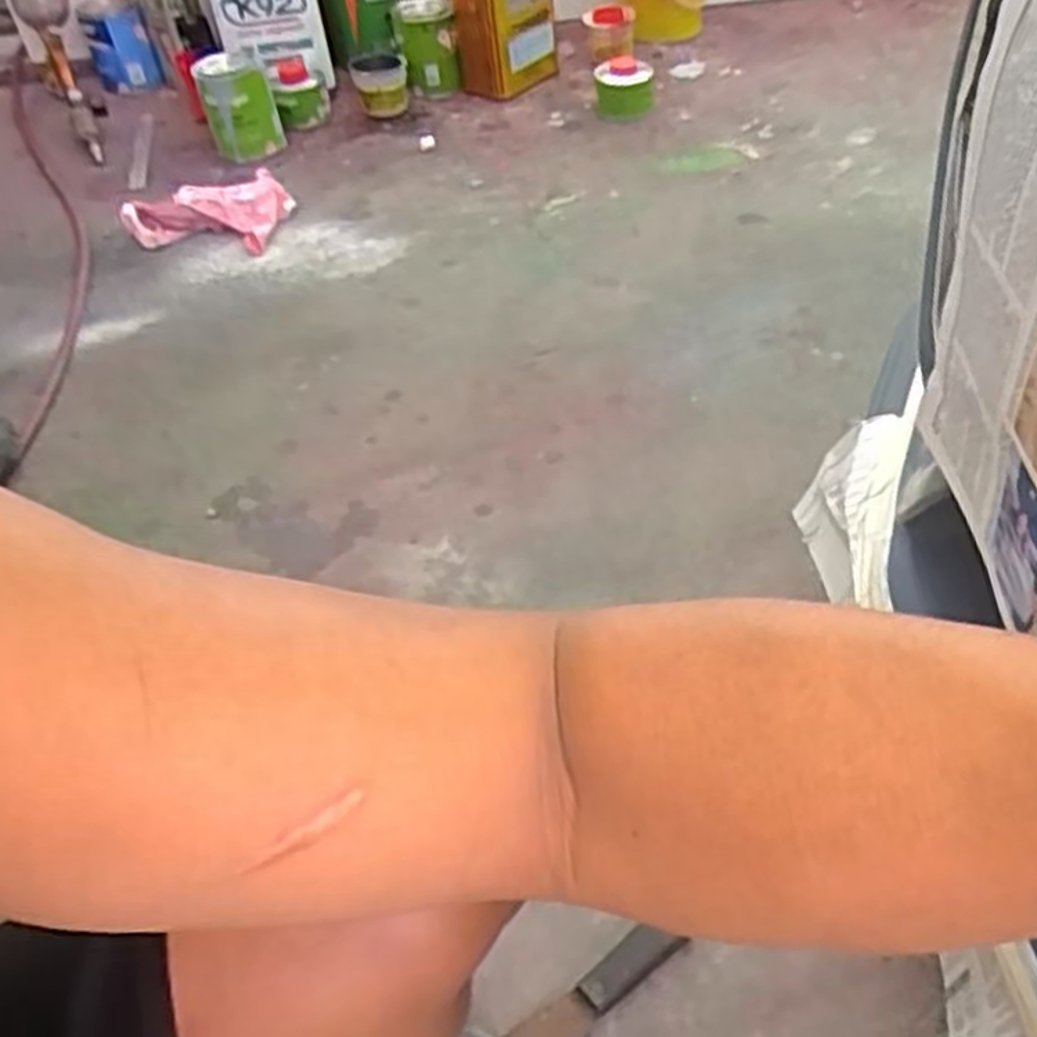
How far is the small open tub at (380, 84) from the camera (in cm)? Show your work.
Edge pixels: (382, 54), (381, 121)
Physical size ≈ 10.9 cm
Apparent size = sqrt((382 - 381)^2 + (121 - 54)^2) = 67 px
Focal length ≈ 1040 px
Distance from the camera = focal length * physical size / apparent size = 1040 * 10.9 / 67 = 169.2 cm
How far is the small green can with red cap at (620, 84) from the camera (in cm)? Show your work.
Edge pixels: (624, 55), (624, 120)
Physical size ≈ 10.5 cm
Apparent size = 120 - 55 = 65 px
Distance from the camera = focal length * physical size / apparent size = 1040 * 10.5 / 65 = 168.0 cm
